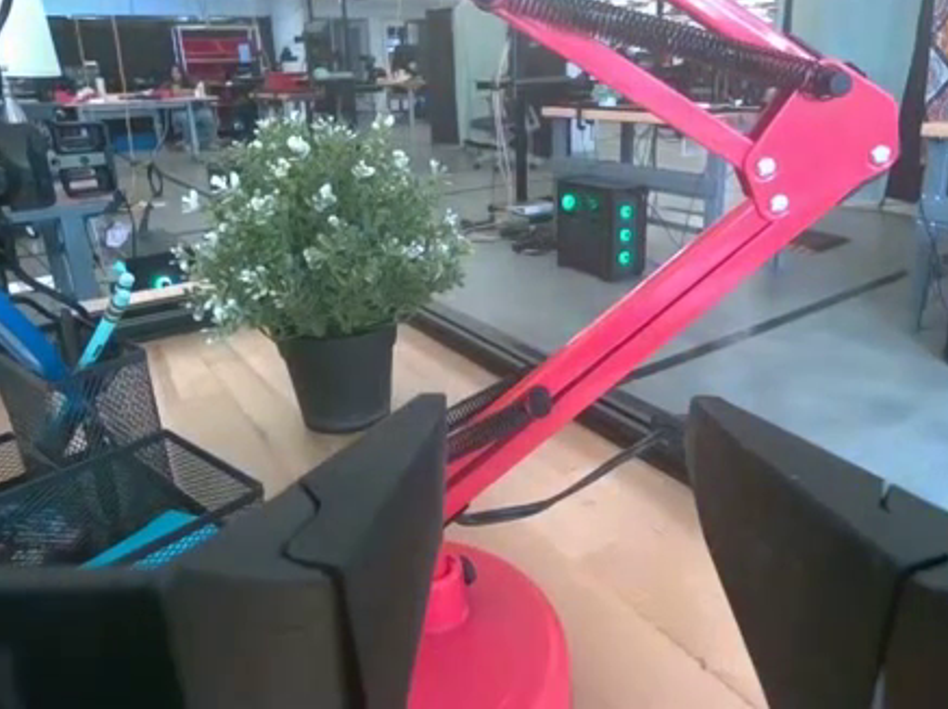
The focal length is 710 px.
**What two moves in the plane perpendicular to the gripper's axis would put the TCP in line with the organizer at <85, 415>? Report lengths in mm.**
The gripper should go 251 mm left and 138 mm down.

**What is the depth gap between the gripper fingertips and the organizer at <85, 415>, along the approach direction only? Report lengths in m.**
0.261 m from the fingertips.

